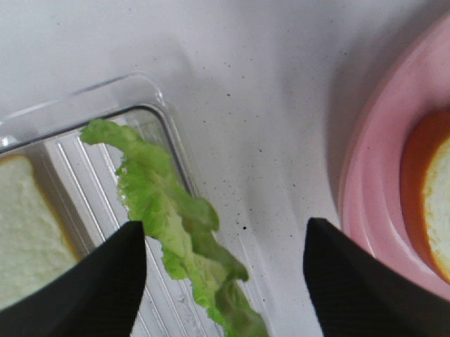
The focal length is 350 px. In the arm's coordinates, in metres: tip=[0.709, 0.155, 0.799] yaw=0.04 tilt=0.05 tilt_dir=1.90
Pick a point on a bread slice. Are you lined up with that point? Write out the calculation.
Bread slice: at (425, 159)
Spot straight below the gripper: (223, 174)
Error right in the picture ~ 0.091 m
Error up in the picture ~ 0.018 m
Picture right, in the arm's axes = (cos(yaw), sin(yaw)) = (cos(0.04), sin(0.04)) = (0.999, 0.040)
Picture up, in the arm's axes = (-sin(yaw), cos(yaw)) = (-0.040, 0.999)
Move = error right * picture right + error up * picture up = 0.091 * (0.999, 0.040) + 0.018 * (-0.040, 0.999) = (0.090, 0.022) m
Target = tip + move = (0.709, 0.155) + (0.090, 0.022) = (0.799, 0.177) m
Distance to move = sqrt(0.090**2 + 0.022**2) = 0.093 m
Lined up (within 0.02 m)? 0.093 >= 0.02, so no
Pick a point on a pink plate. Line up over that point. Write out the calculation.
Pink plate: at (416, 88)
Spot straight below the gripper: (223, 174)
Error right in the picture ~ 0.088 m
Error up in the picture ~ 0.049 m
Picture right, in the arm's axes = (cos(yaw), sin(yaw)) = (cos(0.04), sin(0.04)) = (0.999, 0.040)
Picture up, in the arm's axes = (-sin(yaw), cos(yaw)) = (-0.040, 0.999)
Move = error right * picture right + error up * picture up = 0.088 * (0.999, 0.040) + 0.049 * (-0.040, 0.999) = (0.086, 0.052) m
Target = tip + move = (0.709, 0.155) + (0.086, 0.052) = (0.795, 0.207) m
Distance to move = sqrt(0.086**2 + 0.052**2) = 0.100 m
Lined up before moving (within 0.02 m)? 0.100 >= 0.02, so no
